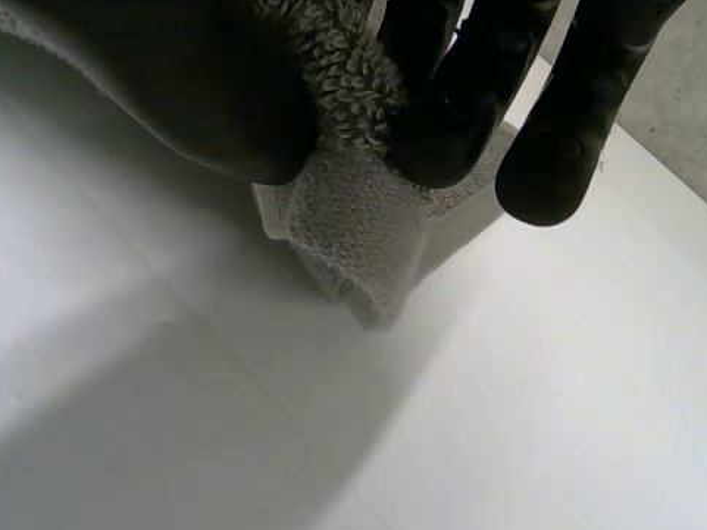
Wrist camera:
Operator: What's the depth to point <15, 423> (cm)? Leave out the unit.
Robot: 14.3
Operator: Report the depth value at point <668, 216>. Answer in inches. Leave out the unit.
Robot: 19.5
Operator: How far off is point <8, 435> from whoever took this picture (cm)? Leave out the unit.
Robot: 14.1
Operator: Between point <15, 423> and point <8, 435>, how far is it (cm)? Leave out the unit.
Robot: 0.3
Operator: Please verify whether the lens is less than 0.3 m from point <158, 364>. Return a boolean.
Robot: True
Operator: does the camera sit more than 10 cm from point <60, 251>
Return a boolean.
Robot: True
